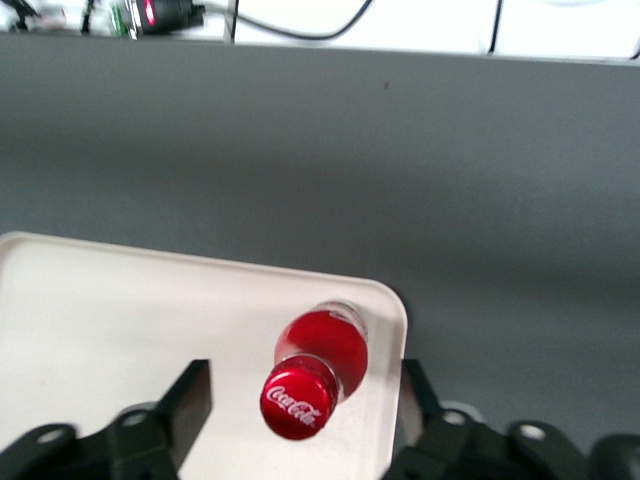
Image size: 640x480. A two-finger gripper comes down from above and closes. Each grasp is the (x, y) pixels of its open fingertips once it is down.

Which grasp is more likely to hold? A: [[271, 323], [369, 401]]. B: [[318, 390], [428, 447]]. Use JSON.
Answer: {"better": "A", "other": "finger_hits_object"}

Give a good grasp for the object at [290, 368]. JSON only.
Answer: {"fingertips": [[256, 357], [355, 407]]}

